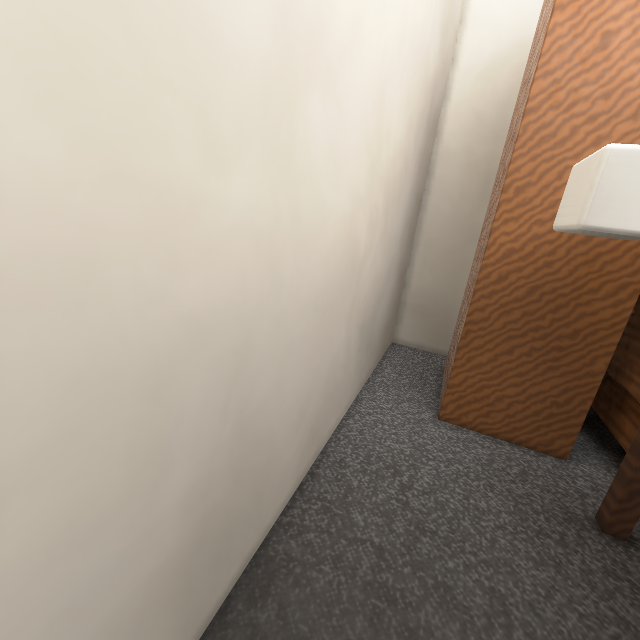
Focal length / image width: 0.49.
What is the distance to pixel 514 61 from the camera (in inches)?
61.09

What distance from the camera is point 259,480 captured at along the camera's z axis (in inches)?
24.95

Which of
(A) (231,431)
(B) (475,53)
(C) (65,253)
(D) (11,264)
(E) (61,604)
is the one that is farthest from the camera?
(B) (475,53)

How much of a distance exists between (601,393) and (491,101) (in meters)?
1.428

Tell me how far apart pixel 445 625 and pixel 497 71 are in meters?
2.109

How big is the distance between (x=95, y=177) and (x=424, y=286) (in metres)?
1.881

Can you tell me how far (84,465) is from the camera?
0.277 m

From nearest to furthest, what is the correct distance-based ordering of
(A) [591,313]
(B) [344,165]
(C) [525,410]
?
(B) [344,165] → (A) [591,313] → (C) [525,410]

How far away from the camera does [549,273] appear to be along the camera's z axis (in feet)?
3.434

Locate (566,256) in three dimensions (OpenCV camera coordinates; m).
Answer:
(0.763, -0.197, 1.020)

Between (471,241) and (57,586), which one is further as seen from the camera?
(471,241)

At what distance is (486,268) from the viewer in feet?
3.647

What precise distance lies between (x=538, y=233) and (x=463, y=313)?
1.387ft

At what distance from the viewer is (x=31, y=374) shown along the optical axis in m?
0.223

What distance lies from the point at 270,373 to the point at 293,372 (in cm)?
10.3

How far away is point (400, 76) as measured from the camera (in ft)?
2.865

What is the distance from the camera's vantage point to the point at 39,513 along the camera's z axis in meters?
0.251

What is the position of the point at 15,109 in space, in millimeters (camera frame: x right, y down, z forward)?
(-171, -118, 184)

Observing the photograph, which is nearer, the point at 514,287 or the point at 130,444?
the point at 130,444

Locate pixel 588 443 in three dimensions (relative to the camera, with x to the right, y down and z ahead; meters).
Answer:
(1.046, 0.481, 1.283)

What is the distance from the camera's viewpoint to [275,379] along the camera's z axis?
59.2cm

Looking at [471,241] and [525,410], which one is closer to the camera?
[525,410]

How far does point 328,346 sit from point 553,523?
0.776 m
